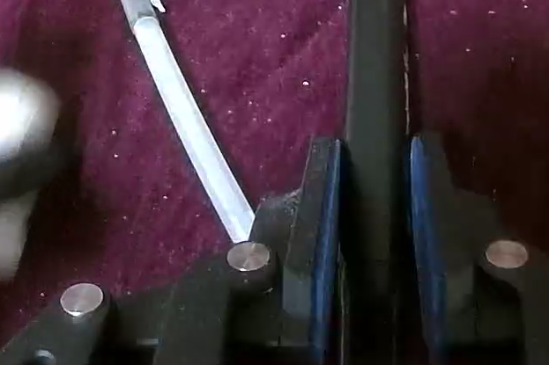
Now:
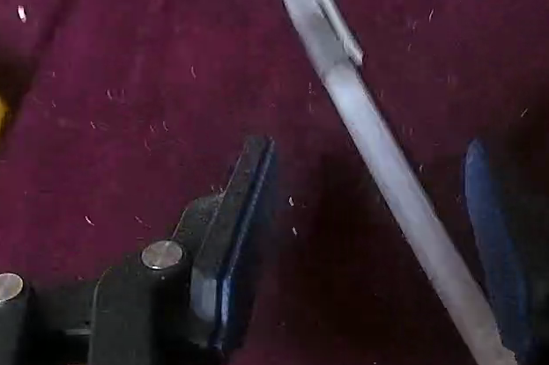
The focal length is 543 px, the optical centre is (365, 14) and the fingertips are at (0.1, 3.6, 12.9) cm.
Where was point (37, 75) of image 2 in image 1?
out of view
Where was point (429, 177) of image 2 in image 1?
[207, 99]
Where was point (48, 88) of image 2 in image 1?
out of view
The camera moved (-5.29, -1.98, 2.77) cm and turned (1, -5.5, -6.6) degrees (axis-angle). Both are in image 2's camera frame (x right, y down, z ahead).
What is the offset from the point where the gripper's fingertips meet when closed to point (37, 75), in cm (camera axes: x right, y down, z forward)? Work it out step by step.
Match in image 1: out of view, so can't triangulate
Depth ~ 22.6 cm
Right of the camera ~ -15.8 cm
Down from the camera ~ 2.9 cm
Offset = (right, down, depth) - fingertips = (-15.8, 2.9, 22.6) - (0.1, 3.6, 12.9) = (-15.9, -0.7, 9.7) cm
Between the fingers? no
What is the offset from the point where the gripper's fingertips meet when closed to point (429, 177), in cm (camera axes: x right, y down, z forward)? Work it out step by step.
Match in image 1: (207, 99)
Lens distortion: small
With the camera's turn undone = (207, 99) rotated by (-1, 5.5, 6.6) degrees = (253, 91)
Disparity in x = 253 - 429 = -176 px
Pixels from centre = 253 - 365 = -112 px
Depth = (focal length * move right - pixels from centre * move ahead) / disparity = (543 * (-5.29) - (-112) * 2.77) / (-176) = (-2872.47 - (-310.24)) / (-176) = -2562.23 / (-176) = 14.6 cm
Right of the camera ~ 1.8 cm
Down from the camera ~ 4.5 cm
Offset = (right, down, depth) - fingertips = (1.8, 4.5, 14.6) - (0.1, 3.6, 12.9) = (1.7, 0.9, 1.7) cm
Between the fingers? maybe
